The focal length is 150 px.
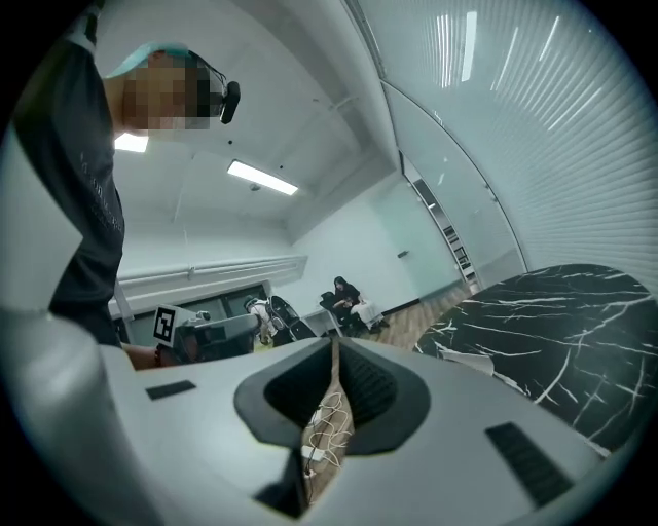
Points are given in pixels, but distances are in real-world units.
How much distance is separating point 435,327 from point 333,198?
3.38 m

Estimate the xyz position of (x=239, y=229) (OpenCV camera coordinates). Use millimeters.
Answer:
(-1982, -657, 2996)

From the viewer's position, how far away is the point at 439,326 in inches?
22.72

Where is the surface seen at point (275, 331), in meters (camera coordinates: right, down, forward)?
(-0.662, 0.827, 1.655)

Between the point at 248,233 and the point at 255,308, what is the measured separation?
204.4 cm

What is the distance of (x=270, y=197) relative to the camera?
3202 millimetres

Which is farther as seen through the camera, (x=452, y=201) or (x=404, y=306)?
(x=404, y=306)

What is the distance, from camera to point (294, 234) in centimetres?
404.2

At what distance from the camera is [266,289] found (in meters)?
3.19

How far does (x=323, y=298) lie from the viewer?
10.267 feet

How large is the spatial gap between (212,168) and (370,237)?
3.07 m

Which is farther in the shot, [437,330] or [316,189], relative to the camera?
[316,189]

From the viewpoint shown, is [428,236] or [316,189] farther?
[316,189]

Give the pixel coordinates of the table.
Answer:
[555, 318]

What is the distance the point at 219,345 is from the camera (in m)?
0.20

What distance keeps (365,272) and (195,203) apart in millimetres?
3545

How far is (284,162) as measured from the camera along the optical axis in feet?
8.51

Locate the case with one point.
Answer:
(465,361)

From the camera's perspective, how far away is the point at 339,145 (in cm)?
279.6
